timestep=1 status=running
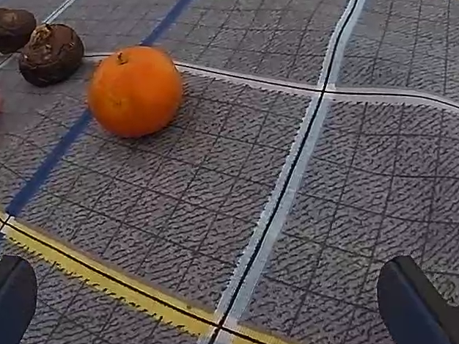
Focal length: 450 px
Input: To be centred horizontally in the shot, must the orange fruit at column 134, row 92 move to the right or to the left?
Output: Right.
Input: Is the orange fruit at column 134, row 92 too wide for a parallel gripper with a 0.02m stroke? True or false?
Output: True.
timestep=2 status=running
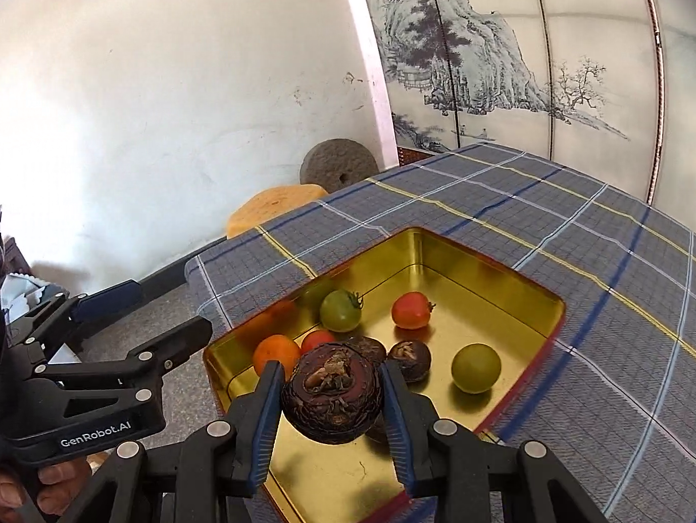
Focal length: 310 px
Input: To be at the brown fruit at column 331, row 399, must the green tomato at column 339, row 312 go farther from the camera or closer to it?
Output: Closer.
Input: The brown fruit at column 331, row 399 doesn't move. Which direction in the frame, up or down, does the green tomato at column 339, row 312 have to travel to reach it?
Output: Down.
